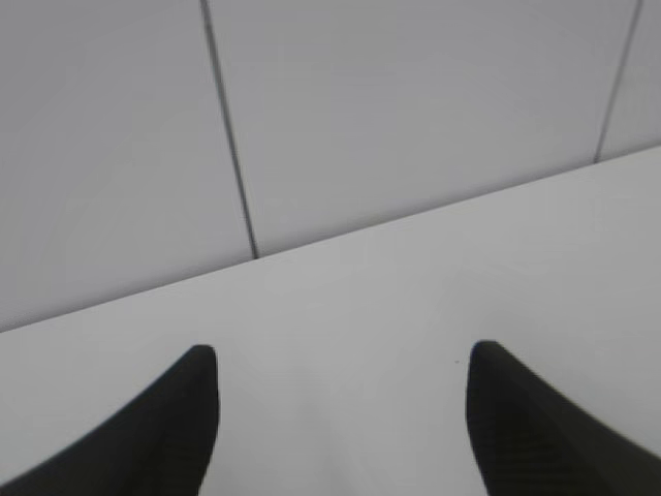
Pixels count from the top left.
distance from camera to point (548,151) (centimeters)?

The range from the camera to point (548,151) is 57.1 cm.

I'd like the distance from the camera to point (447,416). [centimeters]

The depth of point (447,416) is 36.0 cm.

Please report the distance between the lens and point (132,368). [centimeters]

Relative to the camera, point (132,368) sits at a depth of 42.4 cm.

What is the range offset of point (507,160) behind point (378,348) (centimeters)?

The offset in depth of point (507,160) relative to point (378,348) is 14.5 cm.

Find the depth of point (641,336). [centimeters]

Seen from the camera, point (641,336) lies at a depth of 40.1 cm.

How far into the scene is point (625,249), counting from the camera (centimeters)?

Point (625,249) lies at roughly 48.1 cm from the camera.

